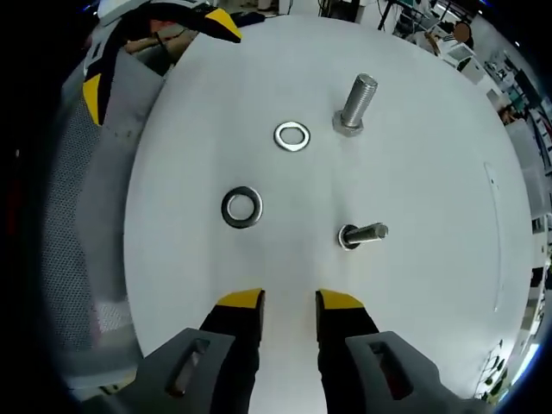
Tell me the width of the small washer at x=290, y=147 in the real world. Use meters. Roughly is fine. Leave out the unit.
0.03
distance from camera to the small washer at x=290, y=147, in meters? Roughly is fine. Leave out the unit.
0.16
